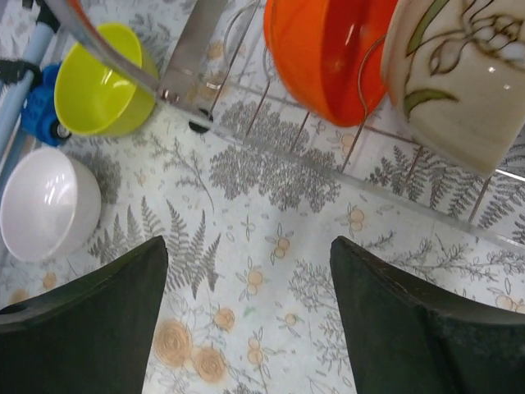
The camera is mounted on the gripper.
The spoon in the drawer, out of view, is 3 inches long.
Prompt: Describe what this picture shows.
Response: Two dark gripper fingers point over a surface with a leafy floral pattern, with a wire rack holding an orange item and a cream floral dish, and a yellow-green cup and a white cup to the left.

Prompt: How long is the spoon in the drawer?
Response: The spoon in the drawer is 3 inches long.

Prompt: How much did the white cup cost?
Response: The photo can't tell me what the white cup cost.

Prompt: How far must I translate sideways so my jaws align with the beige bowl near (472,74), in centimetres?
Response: 8.3 centimetres right

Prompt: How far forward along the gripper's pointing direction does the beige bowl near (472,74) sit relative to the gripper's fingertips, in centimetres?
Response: Around 3.7 centimetres

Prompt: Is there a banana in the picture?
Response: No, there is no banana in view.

